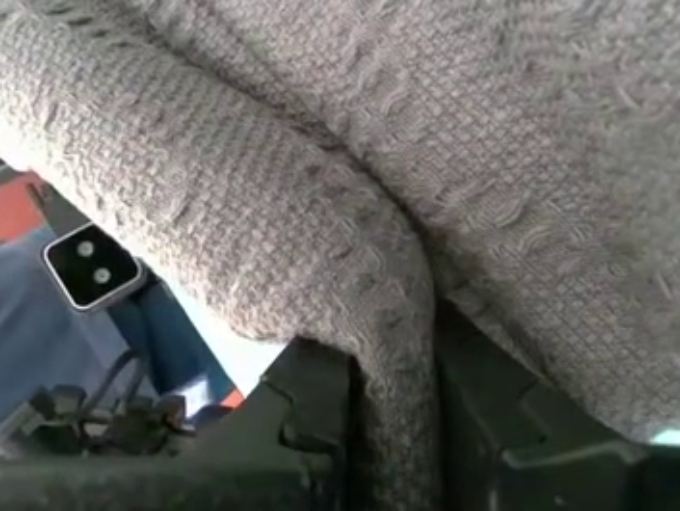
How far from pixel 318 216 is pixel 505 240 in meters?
0.030

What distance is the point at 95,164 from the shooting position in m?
0.105

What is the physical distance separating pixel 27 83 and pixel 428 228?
0.248 feet

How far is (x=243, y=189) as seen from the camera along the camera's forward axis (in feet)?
0.322

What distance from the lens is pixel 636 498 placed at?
0.141ft

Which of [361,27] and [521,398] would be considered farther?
[361,27]

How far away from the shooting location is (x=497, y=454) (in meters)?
0.064

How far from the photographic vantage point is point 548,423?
0.067m

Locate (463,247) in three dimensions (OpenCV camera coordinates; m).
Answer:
(0.020, -0.001, 0.104)

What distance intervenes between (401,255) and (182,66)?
54 mm

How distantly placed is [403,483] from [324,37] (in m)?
0.073

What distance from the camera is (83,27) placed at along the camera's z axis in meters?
0.113

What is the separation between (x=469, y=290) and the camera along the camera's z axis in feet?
0.355

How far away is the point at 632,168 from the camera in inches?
3.53

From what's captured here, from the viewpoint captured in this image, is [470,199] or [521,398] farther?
[470,199]

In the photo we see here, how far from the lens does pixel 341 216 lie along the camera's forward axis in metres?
0.097

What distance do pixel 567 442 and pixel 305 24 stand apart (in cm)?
8.0

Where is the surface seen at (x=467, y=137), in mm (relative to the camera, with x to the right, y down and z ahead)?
(20, -19, 99)

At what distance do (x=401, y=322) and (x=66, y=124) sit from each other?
67mm

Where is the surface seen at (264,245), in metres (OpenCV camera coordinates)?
(-0.012, -0.002, 0.095)
